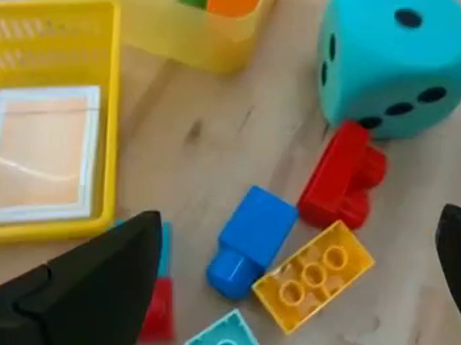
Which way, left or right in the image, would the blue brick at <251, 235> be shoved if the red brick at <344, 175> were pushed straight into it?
left
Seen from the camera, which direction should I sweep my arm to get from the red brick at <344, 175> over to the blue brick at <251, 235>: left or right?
left
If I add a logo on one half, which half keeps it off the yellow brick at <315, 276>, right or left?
left
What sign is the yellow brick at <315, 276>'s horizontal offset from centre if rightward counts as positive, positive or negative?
positive
